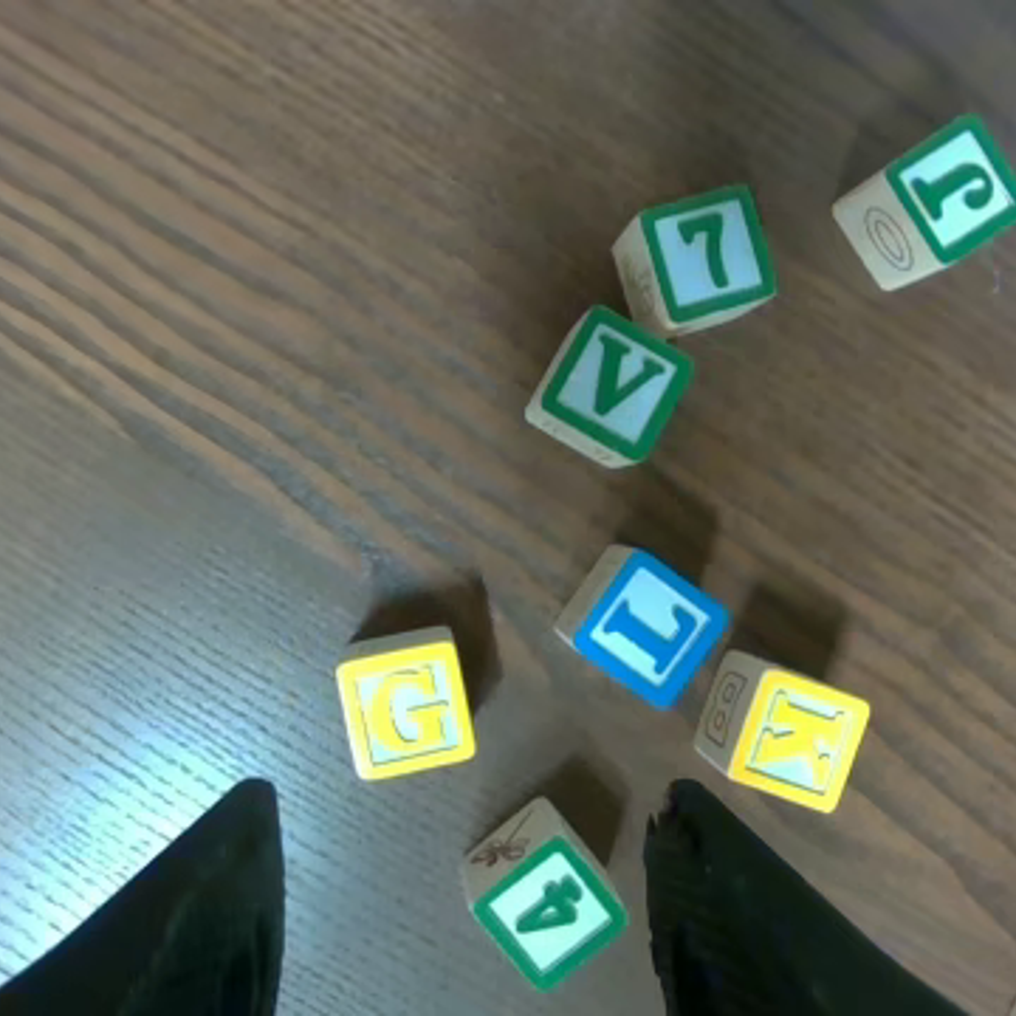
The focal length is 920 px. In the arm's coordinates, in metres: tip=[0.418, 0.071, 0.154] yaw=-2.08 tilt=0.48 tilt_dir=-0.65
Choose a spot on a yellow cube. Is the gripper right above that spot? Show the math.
Yellow cube: at (410, 732)
Going straight down, the gripper lands at: (413, 658)
Error right in the image ≈ 0.000 m
Error up in the image ≈ -0.018 m
Image right, in the arm's axes = (cos(yaw), sin(yaw)) = (cos(-2.08), sin(-2.08)) = (-0.487, -0.873)
Image up, in the arm's axes = (-sin(yaw), cos(yaw)) = (0.873, -0.487)
Move = error right * image right + error up * image up = 0.000 * (-0.487, -0.873) + (-0.018) * (0.873, -0.487) = (-0.016, 0.009) m
Goal = tip + move = (0.418, 0.071) + (-0.016, 0.009) = (0.402, 0.080) m
Length of the move = sqrt((-0.016)^2 + 0.009^2) = 0.018 m
Lined up (within 0.02 m)? 0.018 < 0.02, so yes
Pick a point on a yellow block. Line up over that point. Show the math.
Yellow block: at (805, 721)
Going straight down, the gripper lands at: (413, 658)
Error right in the image ≈ 0.099 m
Error up in the image ≈ -0.016 m
Image right, in the arm's axes = (cos(yaw), sin(yaw)) = (cos(-2.08), sin(-2.08)) = (-0.487, -0.873)
Image up, in the arm's axes = (-sin(yaw), cos(yaw)) = (0.873, -0.487)
Move = error right * image right + error up * image up = 0.099 * (-0.487, -0.873) + (-0.016) * (0.873, -0.487) = (-0.062, -0.079) m
Goal = tip + move = (0.418, 0.071) + (-0.062, -0.079) = (0.356, -0.008) m
Length of the move = sqrt((-0.062)^2 + (-0.079)^2) = 0.100 m
Lined up to begin with (within 0.02 m)? 0.100 >= 0.02, so no
